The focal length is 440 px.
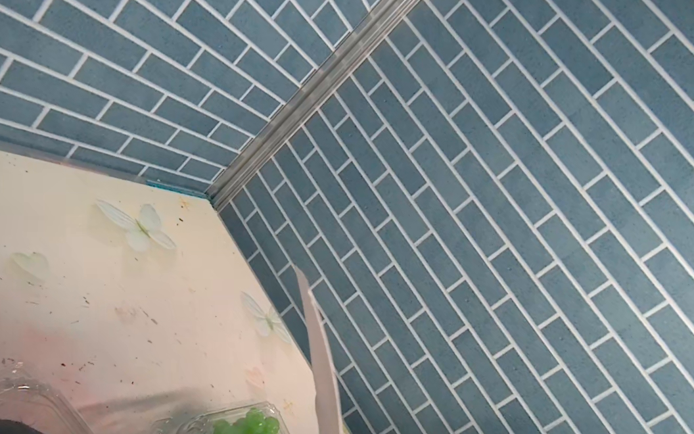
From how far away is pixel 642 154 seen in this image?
60.5cm

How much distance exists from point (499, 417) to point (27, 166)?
70.5 cm

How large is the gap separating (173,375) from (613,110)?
64.6 cm

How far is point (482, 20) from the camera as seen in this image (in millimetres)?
700

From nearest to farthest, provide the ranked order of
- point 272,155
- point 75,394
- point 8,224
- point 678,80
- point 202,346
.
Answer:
point 75,394
point 8,224
point 202,346
point 678,80
point 272,155

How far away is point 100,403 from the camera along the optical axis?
387 millimetres

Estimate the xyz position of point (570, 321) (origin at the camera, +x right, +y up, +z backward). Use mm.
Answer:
(322, -145, -622)

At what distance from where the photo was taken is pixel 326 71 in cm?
77.5

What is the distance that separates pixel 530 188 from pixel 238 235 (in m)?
0.525

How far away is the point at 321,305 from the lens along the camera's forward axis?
780 mm

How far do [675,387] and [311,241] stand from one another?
0.579 meters

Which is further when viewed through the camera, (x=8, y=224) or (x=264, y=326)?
(x=264, y=326)

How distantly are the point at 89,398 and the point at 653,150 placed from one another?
71.3 centimetres

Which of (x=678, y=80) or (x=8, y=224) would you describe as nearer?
(x=8, y=224)

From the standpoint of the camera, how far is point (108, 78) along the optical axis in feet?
1.836

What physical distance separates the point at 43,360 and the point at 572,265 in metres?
0.641

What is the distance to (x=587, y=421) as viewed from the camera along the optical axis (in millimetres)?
604

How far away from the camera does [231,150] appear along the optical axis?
31.81 inches

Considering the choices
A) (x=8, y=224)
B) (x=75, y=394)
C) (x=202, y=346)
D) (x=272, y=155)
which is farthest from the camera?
(x=272, y=155)

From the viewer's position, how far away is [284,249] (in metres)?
0.816

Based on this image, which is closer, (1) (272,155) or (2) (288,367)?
(2) (288,367)

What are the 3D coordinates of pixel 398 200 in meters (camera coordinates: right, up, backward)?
(0.084, 0.019, -0.735)

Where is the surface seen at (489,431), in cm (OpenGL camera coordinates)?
(22.4, -31.6, -65.4)
